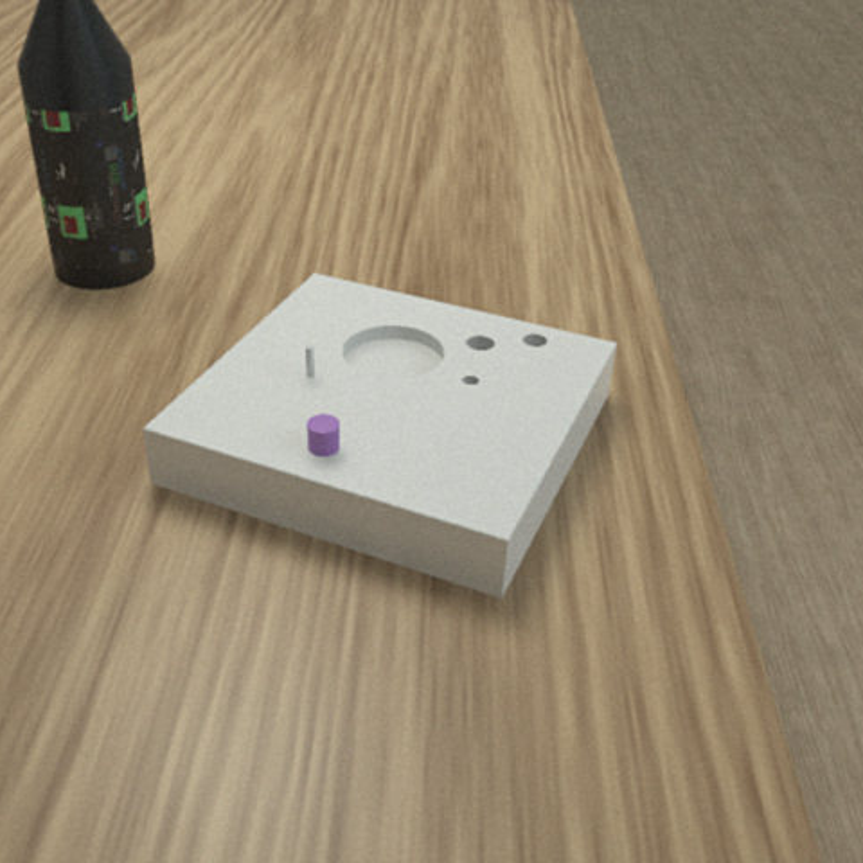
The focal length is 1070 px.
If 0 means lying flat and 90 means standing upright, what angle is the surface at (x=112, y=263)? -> roughly 89°
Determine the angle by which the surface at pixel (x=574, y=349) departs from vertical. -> roughly 90°
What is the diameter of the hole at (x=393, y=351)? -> roughly 0.05m
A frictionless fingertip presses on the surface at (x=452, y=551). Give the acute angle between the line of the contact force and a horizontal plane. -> roughly 0°
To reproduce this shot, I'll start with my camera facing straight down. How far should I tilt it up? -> roughly 54°
